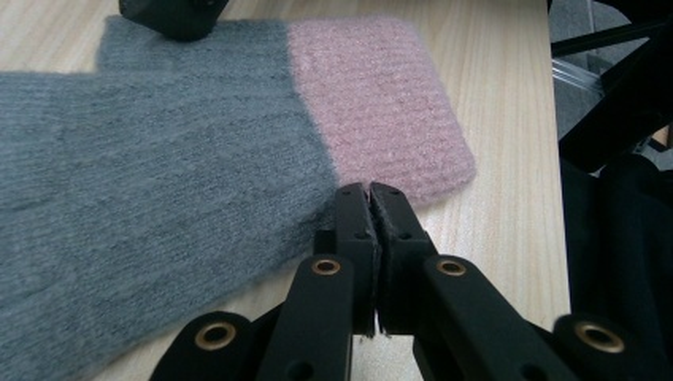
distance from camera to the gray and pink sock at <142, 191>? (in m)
0.095 meters.
